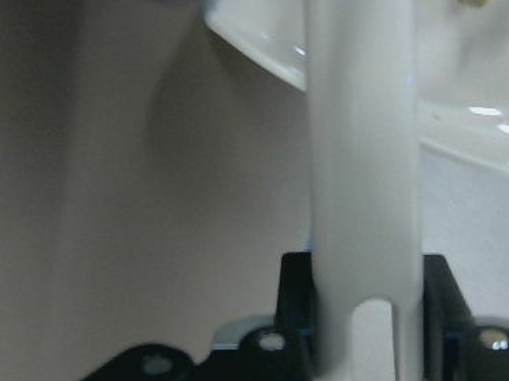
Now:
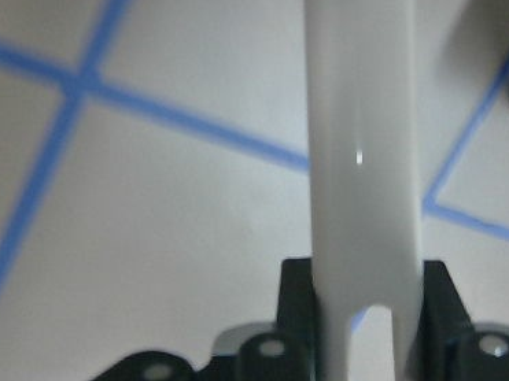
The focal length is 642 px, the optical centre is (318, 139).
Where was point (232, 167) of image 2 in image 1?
out of view
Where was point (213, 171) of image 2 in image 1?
out of view
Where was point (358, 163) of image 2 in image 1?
moved
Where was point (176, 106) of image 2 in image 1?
out of view
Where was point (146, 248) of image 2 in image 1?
out of view
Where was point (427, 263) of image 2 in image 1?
on the gripper
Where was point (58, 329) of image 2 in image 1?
out of view
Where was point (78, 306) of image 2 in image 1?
out of view
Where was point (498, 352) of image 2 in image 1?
on the gripper
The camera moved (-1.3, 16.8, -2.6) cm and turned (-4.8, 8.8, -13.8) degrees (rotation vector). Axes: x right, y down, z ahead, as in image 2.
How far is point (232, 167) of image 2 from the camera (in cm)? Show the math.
In image 1: out of view, so can't triangulate
Estimated depth ≈ 34.2 cm
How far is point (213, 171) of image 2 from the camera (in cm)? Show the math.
In image 1: out of view, so can't triangulate
Estimated depth ≈ 33.7 cm
